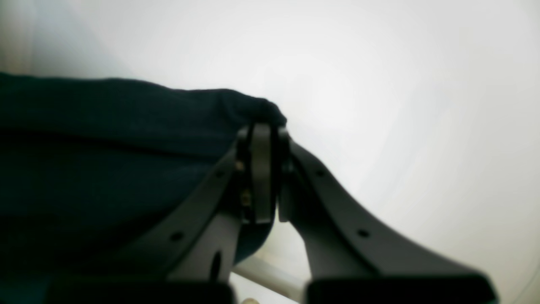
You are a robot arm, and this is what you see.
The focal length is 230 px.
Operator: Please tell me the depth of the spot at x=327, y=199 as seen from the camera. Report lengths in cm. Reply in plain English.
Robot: Estimated at 6.9 cm.
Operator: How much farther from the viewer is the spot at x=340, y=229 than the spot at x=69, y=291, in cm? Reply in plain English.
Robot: Close to 2.1 cm.
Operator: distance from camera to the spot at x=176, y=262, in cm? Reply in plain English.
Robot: Depth: 4.9 cm.
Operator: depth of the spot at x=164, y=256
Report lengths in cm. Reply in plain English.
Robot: It's about 5.1 cm away.
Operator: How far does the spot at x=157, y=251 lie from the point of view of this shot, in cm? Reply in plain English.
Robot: That's 5.2 cm.
